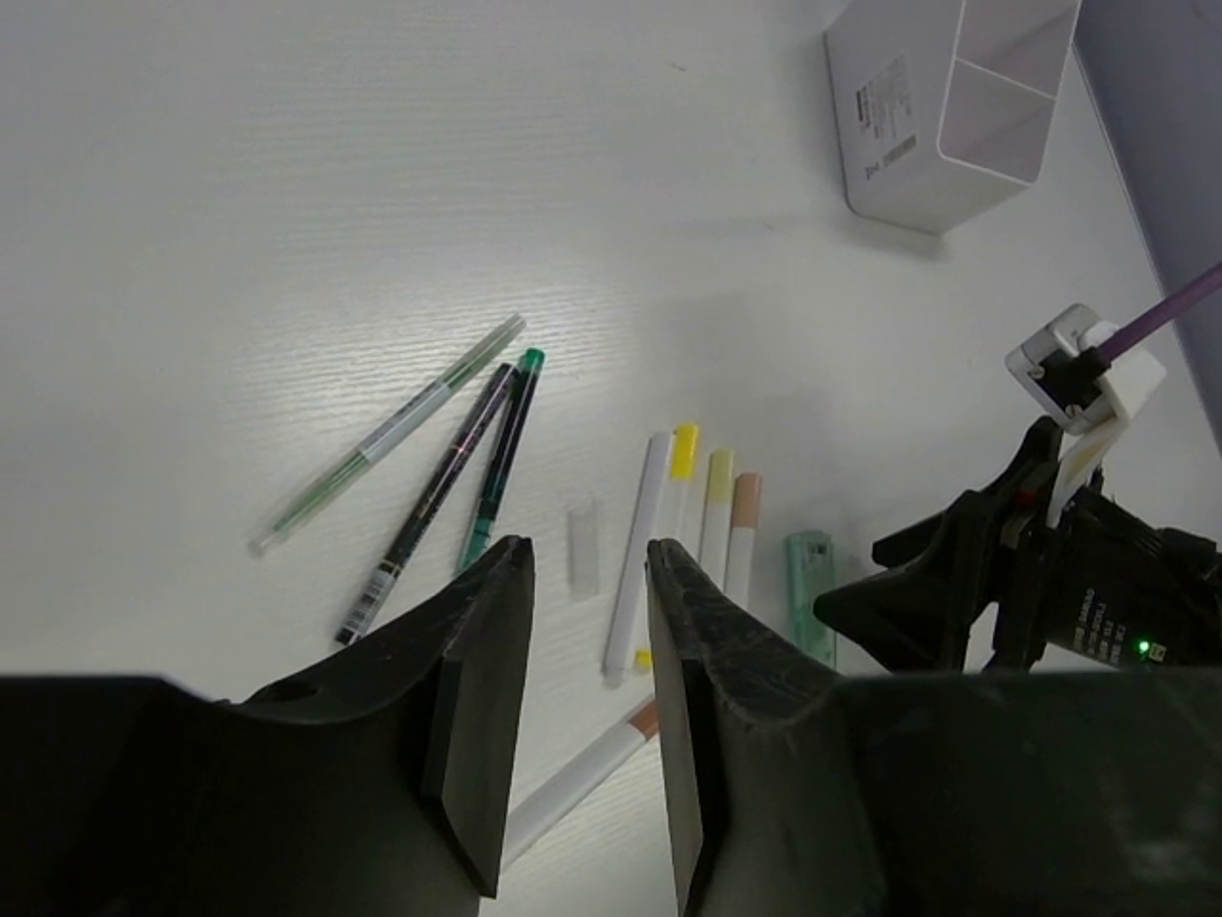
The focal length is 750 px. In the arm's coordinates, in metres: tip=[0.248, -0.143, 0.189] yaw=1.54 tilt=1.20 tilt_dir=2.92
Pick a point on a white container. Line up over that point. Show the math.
White container: at (944, 85)
Spot straight below the gripper: (407, 612)
Offset right in the picture ~ 0.257 m
Offset up in the picture ~ 0.289 m
Picture right, in the arm's axes = (cos(yaw), sin(yaw)) = (cos(1.54), sin(1.54)) = (0.031, 1.000)
Picture up, in the arm's axes = (-sin(yaw), cos(yaw)) = (-1.000, 0.031)
Move = offset right * picture right + offset up * picture up = 0.257 * (0.031, 1.000) + 0.289 * (-1.000, 0.031) = (-0.281, 0.266) m
Goal = tip + move = (0.248, -0.143) + (-0.281, 0.266) = (-0.033, 0.123) m
Length of the move = sqrt((-0.281)**2 + 0.266**2) = 0.387 m
Lined up already (within 0.02 m)? 0.387 >= 0.02, so no
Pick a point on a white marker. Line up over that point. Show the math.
White marker: at (631, 602)
Spot straight below the gripper: (407, 612)
Offset right in the picture ~ 0.103 m
Offset up in the picture ~ 0.007 m
Picture right, in the arm's axes = (cos(yaw), sin(yaw)) = (cos(1.54), sin(1.54)) = (0.031, 1.000)
Picture up, in the arm's axes = (-sin(yaw), cos(yaw)) = (-1.000, 0.031)
Move = offset right * picture right + offset up * picture up = 0.103 * (0.031, 1.000) + 0.007 * (-1.000, 0.031) = (-0.004, 0.103) m
Goal = tip + move = (0.248, -0.143) + (-0.004, 0.103) = (0.244, -0.040) m
Length of the move = sqrt((-0.004)**2 + 0.103**2) = 0.103 m
Lined up already (within 0.02 m)? 0.103 >= 0.02, so no
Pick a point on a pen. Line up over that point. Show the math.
Pen: at (384, 577)
Spot straight below the gripper: (407, 612)
Offset right in the picture ~ -0.010 m
Offset up in the picture ~ 0.013 m
Picture right, in the arm's axes = (cos(yaw), sin(yaw)) = (cos(1.54), sin(1.54)) = (0.031, 1.000)
Picture up, in the arm's axes = (-sin(yaw), cos(yaw)) = (-1.000, 0.031)
Move = offset right * picture right + offset up * picture up = -0.010 * (0.031, 1.000) + 0.013 * (-1.000, 0.031) = (-0.013, -0.010) m
Goal = tip + move = (0.248, -0.143) + (-0.013, -0.010) = (0.235, -0.153) m
Length of the move = sqrt((-0.013)**2 + (-0.010)**2) = 0.016 m
Lined up already (within 0.02 m)? 0.016 < 0.02, so yes
